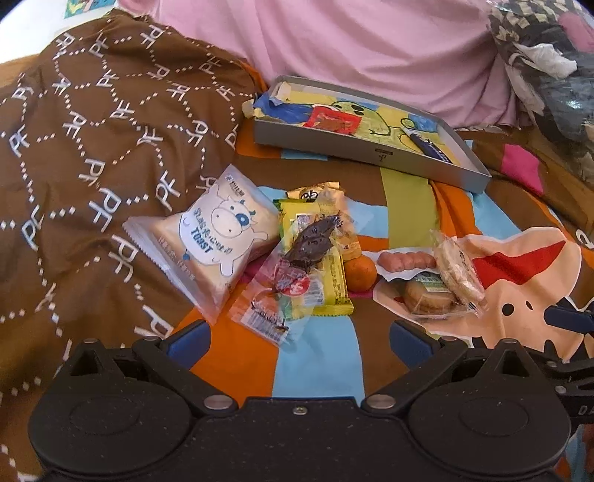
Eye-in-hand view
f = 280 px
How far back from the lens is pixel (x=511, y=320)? 21.3 cm
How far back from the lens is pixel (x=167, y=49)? 26.1 cm
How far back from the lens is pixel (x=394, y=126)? 46.0 cm
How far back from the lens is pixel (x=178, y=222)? 19.7 cm
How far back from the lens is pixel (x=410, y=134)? 43.3 cm
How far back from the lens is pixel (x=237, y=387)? 15.2 cm
